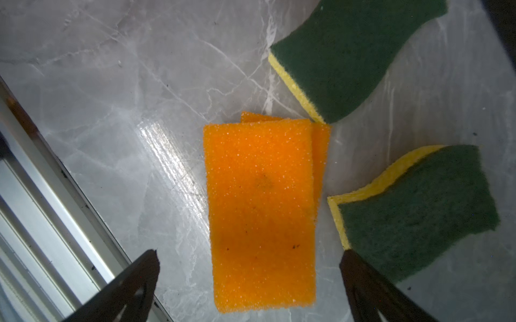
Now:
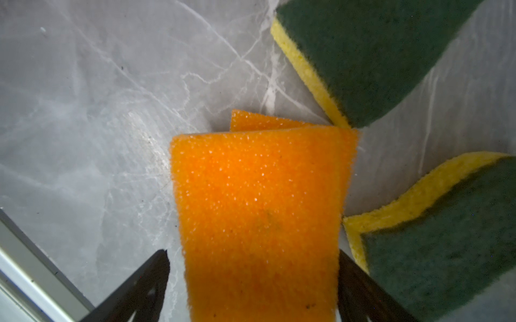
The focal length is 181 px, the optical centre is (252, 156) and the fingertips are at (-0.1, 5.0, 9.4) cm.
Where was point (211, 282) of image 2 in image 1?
[225, 223]
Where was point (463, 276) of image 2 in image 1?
[423, 241]
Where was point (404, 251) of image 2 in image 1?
[372, 218]
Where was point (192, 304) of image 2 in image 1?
[212, 239]
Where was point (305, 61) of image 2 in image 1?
[291, 79]
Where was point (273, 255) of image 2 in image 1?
[267, 205]
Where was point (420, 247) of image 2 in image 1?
[385, 215]
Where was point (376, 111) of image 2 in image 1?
[342, 111]
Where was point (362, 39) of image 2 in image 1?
[327, 64]
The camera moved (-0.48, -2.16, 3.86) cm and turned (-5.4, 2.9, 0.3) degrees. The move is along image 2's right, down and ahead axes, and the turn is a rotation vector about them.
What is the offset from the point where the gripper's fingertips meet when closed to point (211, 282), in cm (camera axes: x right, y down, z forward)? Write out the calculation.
In image 1: (225, 223)
Lens distortion: small
Corrected for the turn = (225, 223) rotated by (5.4, -2.9, -0.3) degrees = (217, 205)
Parallax in y = 205 − 282 = -77 px
Pixels from centre = 205 − 156 = 49 px
Depth = (focal length × move down − pixels from centre × move ahead) / parallax = (181 × (-2.16) − 49 × 3.86) / (-77) = (-390.96 − 189.14) / (-77) = -580.1 / (-77) = 7.5 cm
Right of the camera ≈ -1.7 cm
Down from the camera ≈ 4.9 cm
Offset = (right, down, depth) − fingertips = (-1.7, 4.9, 7.5) − (-0.1, 5.0, 9.4) = (-1.6, -0.1, -1.9) cm
Between the fingers? yes
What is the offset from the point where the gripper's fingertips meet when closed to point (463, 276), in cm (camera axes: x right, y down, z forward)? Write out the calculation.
In image 1: (423, 241)
Lens distortion: small
Corrected for the turn = (423, 241) rotated by (5.4, -2.9, -0.3) degrees = (401, 217)
Parallax in x = 401 − 463 = -62 px
Pixels from centre = 401 − 252 = 149 px
Depth = (focal length × move right − pixels from centre × move ahead) / parallax = (181 × (-0.48) − 149 × 3.86) / (-62) = (-86.88 − 575.14) / (-62) = -662.02 / (-62) = 10.7 cm
Right of the camera ≈ 12.5 cm
Down from the camera ≈ 6.7 cm
Offset = (right, down, depth) − fingertips = (12.5, 6.7, 10.7) − (-0.1, 5.0, 9.4) = (12.6, 1.7, 1.3) cm
Between the fingers? no
